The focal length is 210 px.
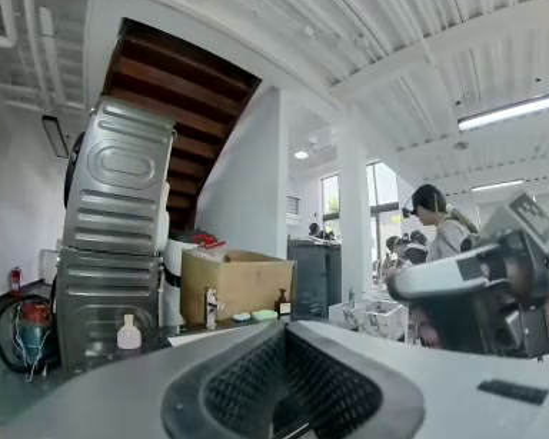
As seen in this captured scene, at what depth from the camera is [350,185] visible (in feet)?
6.99

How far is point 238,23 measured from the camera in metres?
1.26

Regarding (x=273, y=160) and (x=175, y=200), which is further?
(x=175, y=200)

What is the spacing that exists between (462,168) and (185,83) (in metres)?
5.25

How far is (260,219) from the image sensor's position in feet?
5.76

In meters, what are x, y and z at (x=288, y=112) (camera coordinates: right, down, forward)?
(0.117, -0.985, 1.853)

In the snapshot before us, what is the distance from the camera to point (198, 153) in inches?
87.03

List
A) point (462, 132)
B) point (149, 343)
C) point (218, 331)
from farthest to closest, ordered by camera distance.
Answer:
point (462, 132), point (218, 331), point (149, 343)

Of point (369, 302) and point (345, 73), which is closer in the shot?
point (369, 302)

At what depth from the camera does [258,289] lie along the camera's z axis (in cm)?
114.4

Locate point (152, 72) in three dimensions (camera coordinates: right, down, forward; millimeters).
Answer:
(-1042, -1240, 1491)

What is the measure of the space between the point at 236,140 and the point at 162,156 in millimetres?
1302

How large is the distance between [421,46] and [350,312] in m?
2.25

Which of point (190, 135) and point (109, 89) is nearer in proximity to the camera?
point (109, 89)

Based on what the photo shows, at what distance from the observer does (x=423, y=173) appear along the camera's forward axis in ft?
13.80

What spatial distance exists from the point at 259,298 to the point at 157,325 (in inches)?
22.81

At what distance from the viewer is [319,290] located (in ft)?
6.41

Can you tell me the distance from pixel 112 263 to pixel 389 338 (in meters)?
1.65

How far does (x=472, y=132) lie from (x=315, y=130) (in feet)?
7.72

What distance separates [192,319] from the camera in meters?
1.15

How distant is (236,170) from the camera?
2.21 meters

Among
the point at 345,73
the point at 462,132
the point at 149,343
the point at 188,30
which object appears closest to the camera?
the point at 149,343

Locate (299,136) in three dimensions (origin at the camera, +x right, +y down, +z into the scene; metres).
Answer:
(0.343, -1.166, 2.891)
